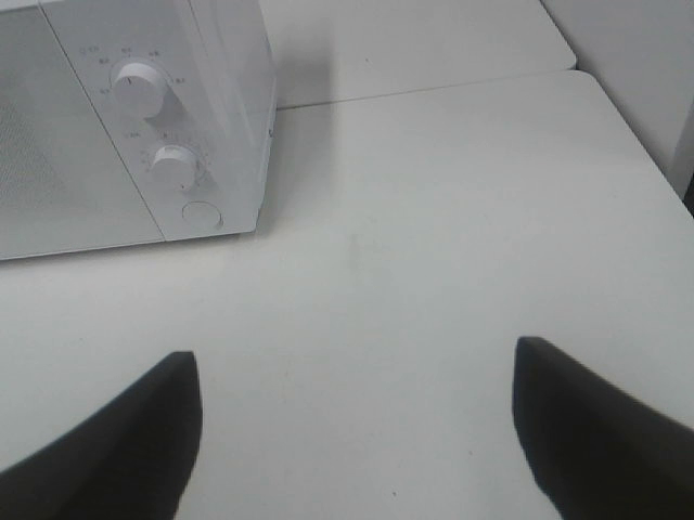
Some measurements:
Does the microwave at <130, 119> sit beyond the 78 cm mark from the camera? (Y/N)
N
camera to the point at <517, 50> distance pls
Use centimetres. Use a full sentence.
The distance from the camera to the point at <517, 50> is 75.5 cm.
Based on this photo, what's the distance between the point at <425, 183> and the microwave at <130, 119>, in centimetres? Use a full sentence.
A straight line from the point at <425, 183> to the microwave at <130, 119> would be 29.9 cm long.
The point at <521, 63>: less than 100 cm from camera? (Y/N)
Y
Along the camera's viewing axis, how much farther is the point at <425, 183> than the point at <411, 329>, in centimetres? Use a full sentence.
Behind the point at <411, 329>, at a greater camera distance, sits the point at <425, 183>, by 13.0 cm.
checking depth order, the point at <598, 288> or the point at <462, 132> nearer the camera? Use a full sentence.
Comparing how far the point at <598, 288> and the point at <462, 132> are from the camera, the nearer is the point at <598, 288>.
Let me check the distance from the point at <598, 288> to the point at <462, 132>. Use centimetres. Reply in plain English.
Straight-line distance, the point at <598, 288> to the point at <462, 132>: 25.7 cm.
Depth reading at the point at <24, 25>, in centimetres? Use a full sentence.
Along the camera's viewing axis, the point at <24, 25> is 39.0 cm out.
